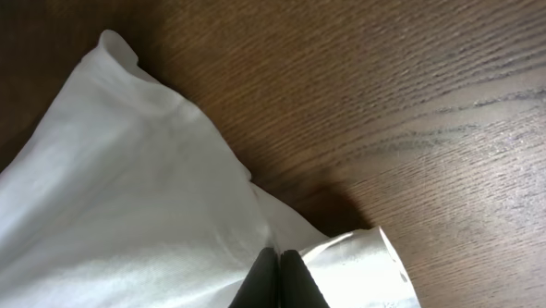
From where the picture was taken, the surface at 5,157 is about 17.0 centimetres away.
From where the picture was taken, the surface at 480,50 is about 12.2 centimetres away.
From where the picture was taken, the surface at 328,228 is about 16.6 centimetres away.
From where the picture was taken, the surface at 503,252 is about 16.0 centimetres away.
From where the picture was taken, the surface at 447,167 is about 14.4 centimetres away.
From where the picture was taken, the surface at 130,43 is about 13.7 centimetres away.
